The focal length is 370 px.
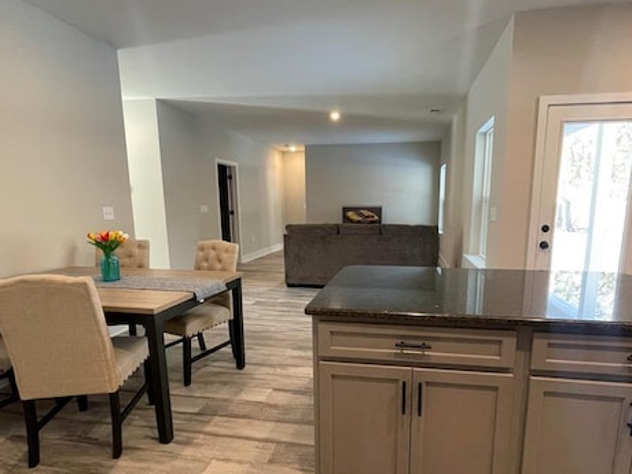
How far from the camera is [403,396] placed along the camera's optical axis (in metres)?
1.33

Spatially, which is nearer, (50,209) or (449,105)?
(50,209)

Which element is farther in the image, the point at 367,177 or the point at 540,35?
the point at 367,177

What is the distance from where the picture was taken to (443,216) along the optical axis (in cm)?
731

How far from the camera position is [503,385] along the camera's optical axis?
123 cm

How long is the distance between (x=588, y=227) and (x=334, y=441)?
8.71 feet

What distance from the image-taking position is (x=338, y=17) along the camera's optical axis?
292cm

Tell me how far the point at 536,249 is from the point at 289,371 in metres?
2.20

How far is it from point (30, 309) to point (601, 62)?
3.82 metres

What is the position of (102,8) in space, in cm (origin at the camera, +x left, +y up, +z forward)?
(155, 166, 301)

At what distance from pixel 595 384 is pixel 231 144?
7395mm

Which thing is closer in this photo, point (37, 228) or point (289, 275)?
point (37, 228)

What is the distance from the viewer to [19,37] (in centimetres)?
293

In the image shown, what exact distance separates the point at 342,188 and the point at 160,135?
4642 millimetres

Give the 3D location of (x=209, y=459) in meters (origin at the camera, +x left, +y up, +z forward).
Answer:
(0.53, -1.14, 1.85)

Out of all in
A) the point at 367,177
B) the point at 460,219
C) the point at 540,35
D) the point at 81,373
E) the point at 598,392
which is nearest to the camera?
the point at 598,392

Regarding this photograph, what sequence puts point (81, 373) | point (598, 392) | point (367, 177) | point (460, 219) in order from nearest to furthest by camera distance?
point (598, 392) < point (81, 373) < point (460, 219) < point (367, 177)

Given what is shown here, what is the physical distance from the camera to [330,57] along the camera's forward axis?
145 inches

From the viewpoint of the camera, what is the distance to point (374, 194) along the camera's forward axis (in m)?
8.94

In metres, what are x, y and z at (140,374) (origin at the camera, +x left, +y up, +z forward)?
(1.36, -1.09, 2.94)

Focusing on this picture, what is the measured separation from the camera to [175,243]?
18.6 ft

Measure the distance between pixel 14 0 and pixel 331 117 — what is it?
4086 millimetres

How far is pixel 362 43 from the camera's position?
11.0 ft
